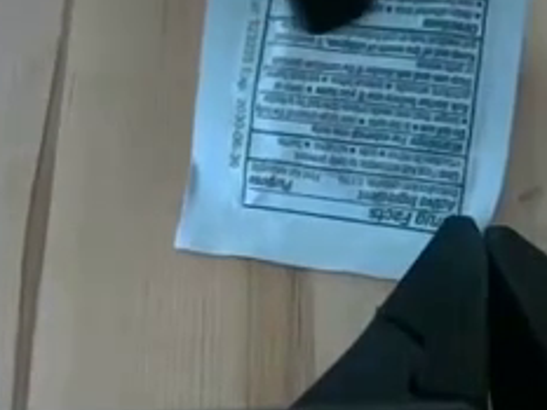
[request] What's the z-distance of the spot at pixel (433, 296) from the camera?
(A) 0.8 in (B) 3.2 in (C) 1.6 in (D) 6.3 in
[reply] (B)
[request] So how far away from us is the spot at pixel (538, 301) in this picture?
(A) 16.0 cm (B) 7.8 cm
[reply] (B)
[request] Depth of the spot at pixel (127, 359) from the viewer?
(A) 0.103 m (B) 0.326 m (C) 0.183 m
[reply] (A)
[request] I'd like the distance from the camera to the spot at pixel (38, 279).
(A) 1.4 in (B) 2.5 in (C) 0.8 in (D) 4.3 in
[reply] (D)
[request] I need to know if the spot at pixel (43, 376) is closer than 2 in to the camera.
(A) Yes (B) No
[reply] (B)
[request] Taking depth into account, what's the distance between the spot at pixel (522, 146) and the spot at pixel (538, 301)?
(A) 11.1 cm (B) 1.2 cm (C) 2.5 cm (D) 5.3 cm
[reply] (C)
